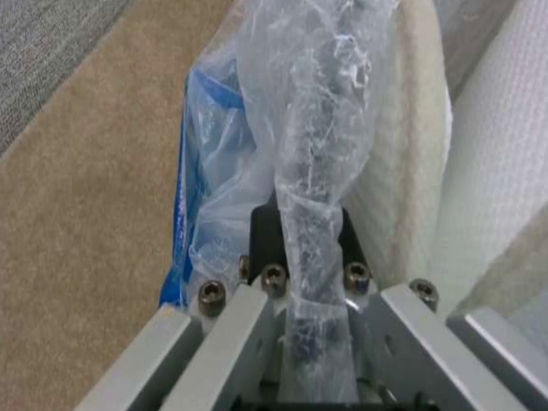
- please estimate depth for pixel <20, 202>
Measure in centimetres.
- 36.7 cm.
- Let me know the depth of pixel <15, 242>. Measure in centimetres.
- I'd estimate 34.8 cm.
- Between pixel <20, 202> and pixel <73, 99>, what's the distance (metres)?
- About 0.139 m apart.
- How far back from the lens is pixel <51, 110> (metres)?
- Close to 0.428 m.
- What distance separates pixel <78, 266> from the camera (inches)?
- The depth is 14.1 in.
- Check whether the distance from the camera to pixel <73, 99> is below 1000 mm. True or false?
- True.
